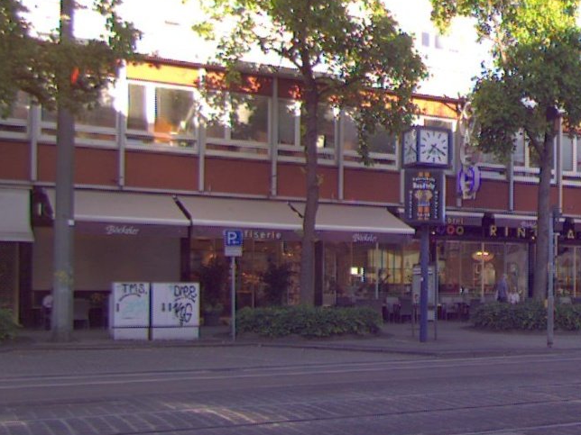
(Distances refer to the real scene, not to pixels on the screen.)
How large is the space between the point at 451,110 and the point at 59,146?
45.4 feet

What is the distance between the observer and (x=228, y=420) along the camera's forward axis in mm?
8971

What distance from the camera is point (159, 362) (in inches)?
719

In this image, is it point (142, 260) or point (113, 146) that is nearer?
point (113, 146)

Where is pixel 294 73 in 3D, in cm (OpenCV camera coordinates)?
(25, -449, 3006)

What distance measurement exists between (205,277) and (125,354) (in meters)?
10.1

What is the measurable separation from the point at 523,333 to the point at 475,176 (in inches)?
377

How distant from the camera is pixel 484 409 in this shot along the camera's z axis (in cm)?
899

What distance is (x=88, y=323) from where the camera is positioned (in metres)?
27.8

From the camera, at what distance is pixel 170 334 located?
2351cm

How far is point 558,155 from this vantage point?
3363 centimetres

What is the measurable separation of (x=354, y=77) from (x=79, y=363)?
11.8 metres

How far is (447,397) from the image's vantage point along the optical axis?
33.6 feet

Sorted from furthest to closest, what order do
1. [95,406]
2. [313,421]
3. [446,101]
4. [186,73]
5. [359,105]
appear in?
[446,101], [186,73], [359,105], [95,406], [313,421]

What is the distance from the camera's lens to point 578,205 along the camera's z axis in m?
33.6

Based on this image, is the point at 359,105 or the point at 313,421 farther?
the point at 359,105

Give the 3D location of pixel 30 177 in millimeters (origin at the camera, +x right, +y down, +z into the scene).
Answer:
(-6976, -1006, 27718)

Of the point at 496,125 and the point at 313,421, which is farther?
the point at 496,125

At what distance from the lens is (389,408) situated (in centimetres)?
941

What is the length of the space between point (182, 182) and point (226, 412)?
1976cm

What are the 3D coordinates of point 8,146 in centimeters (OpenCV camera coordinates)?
(-740, -180, 2738)

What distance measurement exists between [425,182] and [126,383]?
11.3m

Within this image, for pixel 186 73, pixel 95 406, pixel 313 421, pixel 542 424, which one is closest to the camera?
pixel 542 424
